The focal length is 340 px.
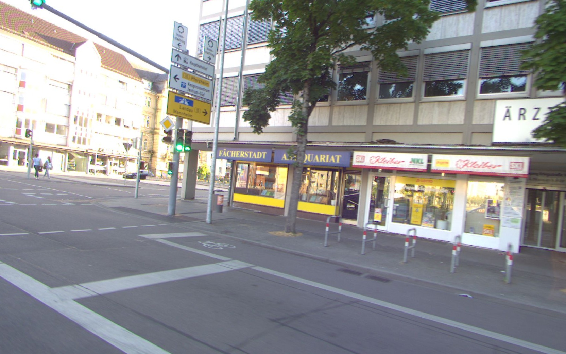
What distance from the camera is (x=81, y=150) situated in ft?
170

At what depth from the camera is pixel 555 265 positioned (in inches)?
367

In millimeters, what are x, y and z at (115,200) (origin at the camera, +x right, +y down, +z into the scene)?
(-8138, 1100, 16505)

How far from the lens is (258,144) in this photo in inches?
571

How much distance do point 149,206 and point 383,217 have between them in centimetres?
1037

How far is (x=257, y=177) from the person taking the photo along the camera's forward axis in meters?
17.8

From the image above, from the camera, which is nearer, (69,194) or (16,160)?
(69,194)

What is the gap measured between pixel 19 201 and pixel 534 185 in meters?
19.0

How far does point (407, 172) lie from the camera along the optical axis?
12996mm

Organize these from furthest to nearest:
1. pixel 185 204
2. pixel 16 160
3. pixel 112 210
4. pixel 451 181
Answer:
pixel 16 160, pixel 185 204, pixel 112 210, pixel 451 181

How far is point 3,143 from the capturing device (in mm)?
44203

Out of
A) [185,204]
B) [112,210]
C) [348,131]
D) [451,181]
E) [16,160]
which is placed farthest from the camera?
[16,160]

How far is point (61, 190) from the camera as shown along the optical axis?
17.9m

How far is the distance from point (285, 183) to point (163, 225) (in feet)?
22.0

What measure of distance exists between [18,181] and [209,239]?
18.2 metres

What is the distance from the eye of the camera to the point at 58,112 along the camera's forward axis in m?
49.4

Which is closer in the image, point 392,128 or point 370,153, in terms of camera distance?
point 370,153

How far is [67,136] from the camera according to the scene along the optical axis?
50716 millimetres

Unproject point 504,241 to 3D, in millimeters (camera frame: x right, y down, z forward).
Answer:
(7342, 2071, 10842)

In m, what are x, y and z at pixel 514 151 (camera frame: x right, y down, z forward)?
(6.61, -0.70, 9.45)

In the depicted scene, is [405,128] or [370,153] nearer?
[370,153]

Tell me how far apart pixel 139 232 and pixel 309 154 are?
696 centimetres

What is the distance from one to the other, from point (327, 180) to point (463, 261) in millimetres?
7151
